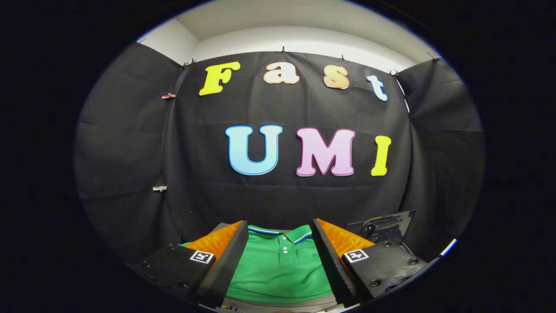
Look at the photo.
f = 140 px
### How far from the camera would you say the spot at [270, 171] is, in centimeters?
Around 79.1 centimeters

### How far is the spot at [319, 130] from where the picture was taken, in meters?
Around 0.787 meters

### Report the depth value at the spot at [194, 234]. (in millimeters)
Around 769 millimeters

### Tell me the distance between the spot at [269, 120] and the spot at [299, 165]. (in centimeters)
Around 34.0 centimeters

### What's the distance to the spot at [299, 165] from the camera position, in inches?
Around 31.6 inches

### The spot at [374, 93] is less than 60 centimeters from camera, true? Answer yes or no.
No

